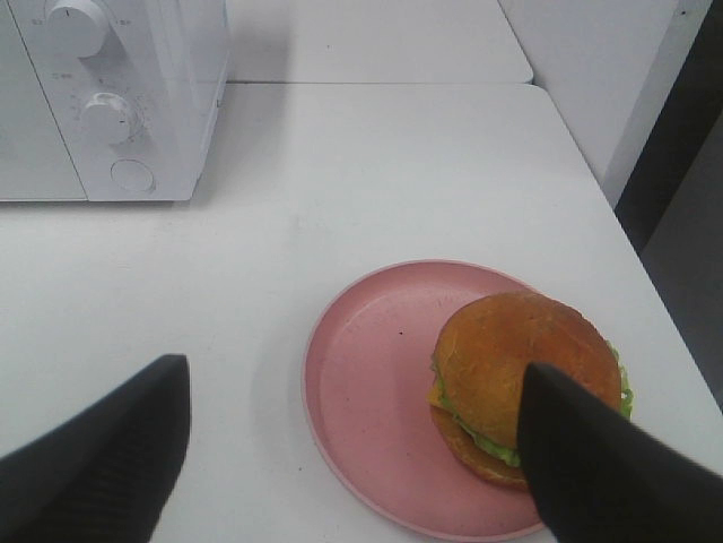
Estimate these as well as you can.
> In image coordinates, is the pink plate at (367, 373) located right or left of the burger? Return JSON.
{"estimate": "left"}
> what's the camera-frame offset from the burger at (501, 333) to the knob at (79, 27) (left/right, up/down, forward/back)? Give it in meters. Count left and down and forward as positive. Return JSON.
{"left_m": 0.269, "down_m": -0.197, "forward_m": 0.076}
> In the wrist camera image, does the burger need to be moved right or left to be at the round control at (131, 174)? Return JSON.
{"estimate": "left"}
> Against the round control as a reference, what is the depth of the burger relative to the camera? Answer farther or closer. Return JSON.
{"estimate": "closer"}
> Direction in the image for moving the knob to the pink plate at (367, 373)? Answer up or down. Return JSON.
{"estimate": "down"}
> If the gripper fingers can only open to 0.055 m, is the round control narrow enough to fit between them? Return JSON.
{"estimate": true}
